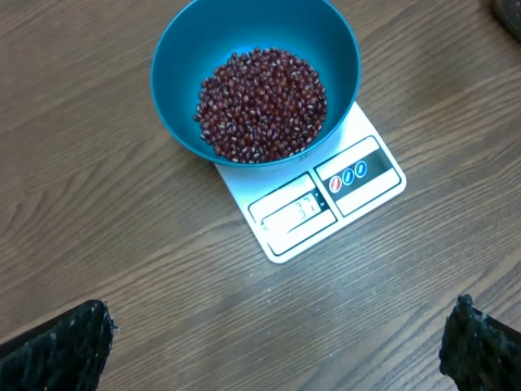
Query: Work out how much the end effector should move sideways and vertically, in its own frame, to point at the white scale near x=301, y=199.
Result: 0.7 in right, 3.0 in down
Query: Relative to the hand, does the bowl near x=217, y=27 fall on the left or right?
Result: left
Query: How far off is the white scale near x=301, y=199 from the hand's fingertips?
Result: 9.6 in
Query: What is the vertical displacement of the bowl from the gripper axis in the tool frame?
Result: 2.7 in up
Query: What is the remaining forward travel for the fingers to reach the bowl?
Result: 11.4 in
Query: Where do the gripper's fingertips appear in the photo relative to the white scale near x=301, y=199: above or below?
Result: below
